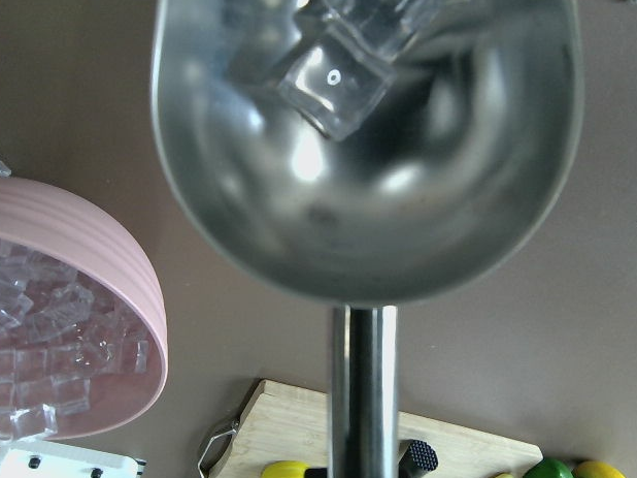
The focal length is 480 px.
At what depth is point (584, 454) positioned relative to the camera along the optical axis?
552 mm

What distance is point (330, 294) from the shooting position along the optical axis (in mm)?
84

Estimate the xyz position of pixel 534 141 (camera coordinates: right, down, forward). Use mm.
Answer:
(60, -27, 132)

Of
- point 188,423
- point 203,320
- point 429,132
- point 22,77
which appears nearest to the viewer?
point 429,132

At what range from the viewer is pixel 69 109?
29.7 centimetres

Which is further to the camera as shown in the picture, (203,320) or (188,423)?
(188,423)

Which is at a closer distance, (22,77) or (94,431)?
(22,77)

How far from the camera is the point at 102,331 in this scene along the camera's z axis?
34.4cm

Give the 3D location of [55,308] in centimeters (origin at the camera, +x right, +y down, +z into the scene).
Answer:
(-18.3, 4.8, 33.0)

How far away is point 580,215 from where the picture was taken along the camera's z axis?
1.193 ft

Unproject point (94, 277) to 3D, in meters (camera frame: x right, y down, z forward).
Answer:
(-0.113, 0.019, 0.240)

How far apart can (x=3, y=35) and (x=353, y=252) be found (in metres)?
0.282

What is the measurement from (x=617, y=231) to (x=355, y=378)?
0.373 metres

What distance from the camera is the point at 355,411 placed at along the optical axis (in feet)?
0.268

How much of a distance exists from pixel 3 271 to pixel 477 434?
1.510 feet

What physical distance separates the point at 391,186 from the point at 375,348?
0.042 metres

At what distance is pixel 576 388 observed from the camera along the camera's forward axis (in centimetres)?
48.1

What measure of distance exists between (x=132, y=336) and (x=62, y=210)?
0.389 ft

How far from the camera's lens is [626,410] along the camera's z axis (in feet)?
1.664

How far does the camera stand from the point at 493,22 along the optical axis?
0.346 feet

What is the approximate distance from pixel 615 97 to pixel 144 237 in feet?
1.113

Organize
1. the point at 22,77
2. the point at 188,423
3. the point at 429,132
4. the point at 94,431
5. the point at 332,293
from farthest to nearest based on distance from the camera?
the point at 188,423
the point at 94,431
the point at 22,77
the point at 429,132
the point at 332,293

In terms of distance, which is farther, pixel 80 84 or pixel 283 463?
pixel 283 463
